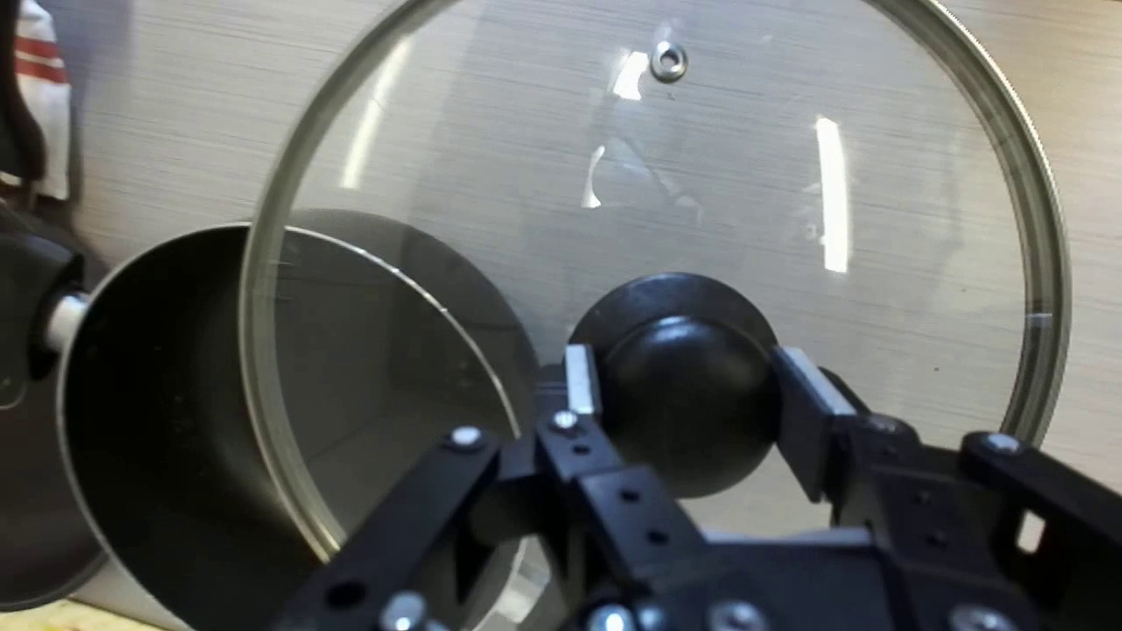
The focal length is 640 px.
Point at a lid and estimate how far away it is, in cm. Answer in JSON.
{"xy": [781, 147], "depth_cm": 35.2}
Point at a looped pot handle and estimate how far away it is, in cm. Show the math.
Position in the image: (40, 264)
Edges: (42, 237), (42, 378)
Apparent size = 378 - 237 = 141 px
Real size ≈ 7.6 cm
Depth = focal length · real size / apparent size = 640 · 7.6 / 141 = 34.5 cm
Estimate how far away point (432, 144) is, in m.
0.381
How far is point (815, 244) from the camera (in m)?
0.362
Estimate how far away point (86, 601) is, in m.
0.487
